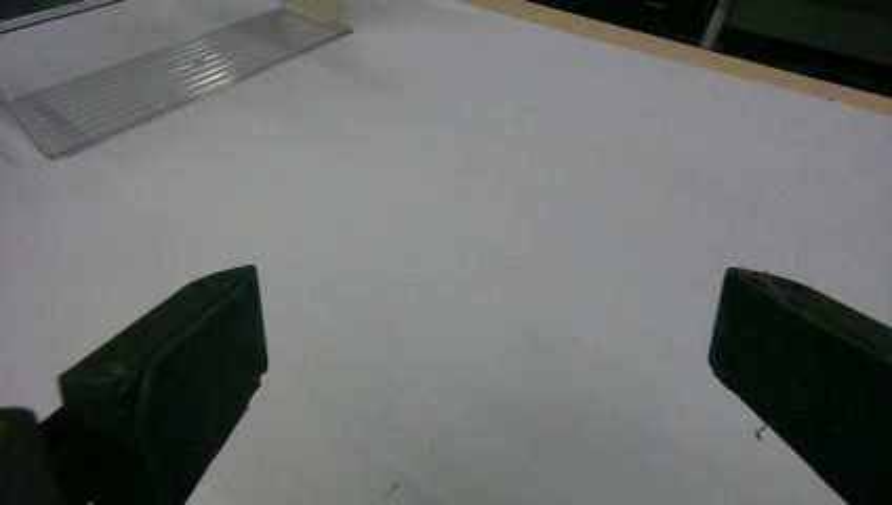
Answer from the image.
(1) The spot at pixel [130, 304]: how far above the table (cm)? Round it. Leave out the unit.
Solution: 0
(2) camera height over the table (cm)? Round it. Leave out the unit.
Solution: 17
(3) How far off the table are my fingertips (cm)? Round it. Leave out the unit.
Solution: 8
